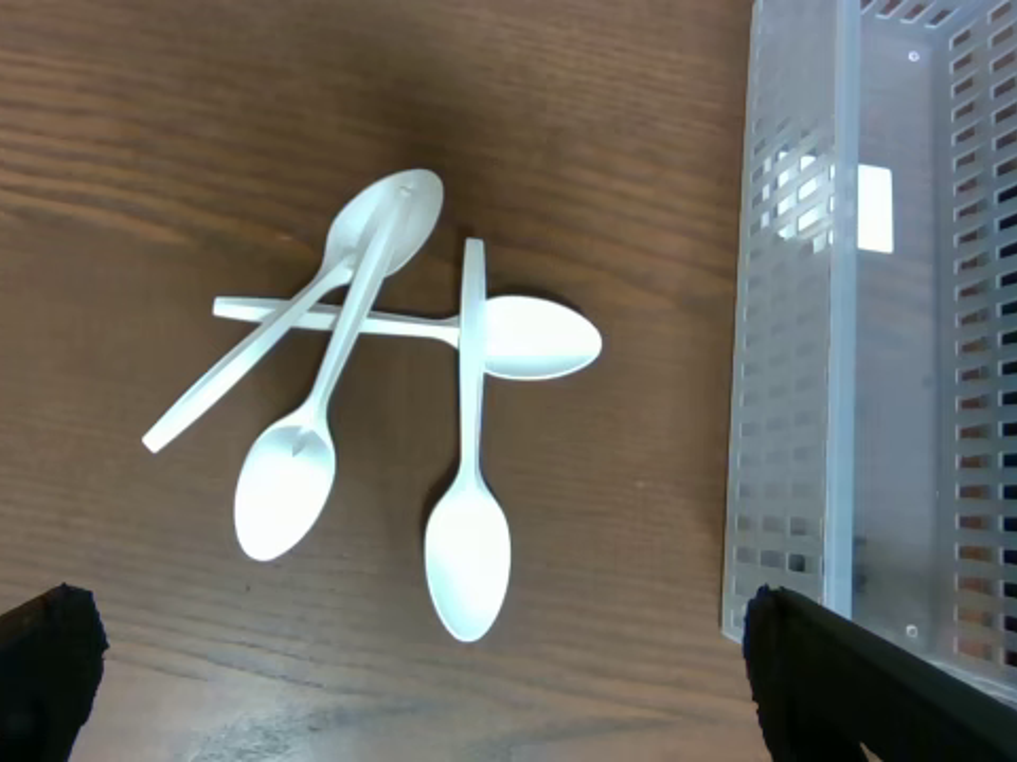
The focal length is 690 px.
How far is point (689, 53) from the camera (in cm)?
34.6
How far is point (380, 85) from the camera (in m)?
0.325
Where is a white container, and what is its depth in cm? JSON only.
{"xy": [907, 485], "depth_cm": 31.8}
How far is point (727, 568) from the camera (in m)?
0.302
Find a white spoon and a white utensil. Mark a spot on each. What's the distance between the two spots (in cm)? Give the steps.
White spoon: pixel (465, 530), depth ≈ 28.5 cm
White utensil: pixel (365, 214), depth ≈ 30.2 cm
Gap across the image ≈ 14.1 cm
Depth gap = 30.2 - 28.5 = 1.7 cm
Total distance = √(gap across the image² + depth gap²) = √(14.1² + 1.7²) = 14.2 cm
